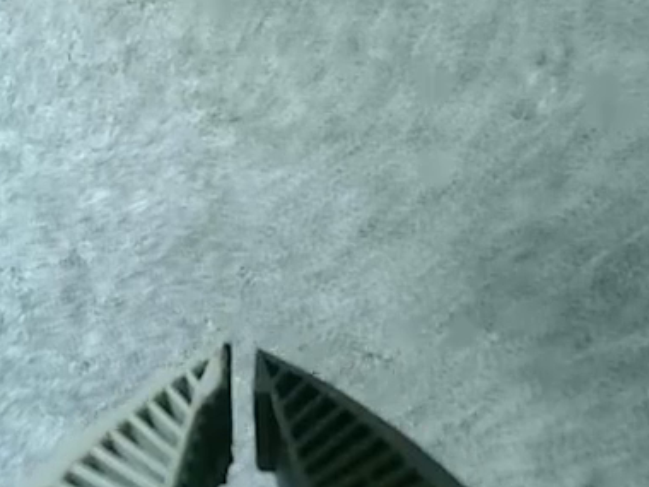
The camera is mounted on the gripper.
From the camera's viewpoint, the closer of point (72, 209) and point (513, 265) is point (513, 265).
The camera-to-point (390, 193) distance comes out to 20.1 cm.
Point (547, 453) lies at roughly 18.5 cm from the camera.
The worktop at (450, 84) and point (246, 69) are 5.7 cm apart.
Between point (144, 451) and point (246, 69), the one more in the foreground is point (144, 451).
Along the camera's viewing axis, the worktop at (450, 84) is 20.0 cm out.
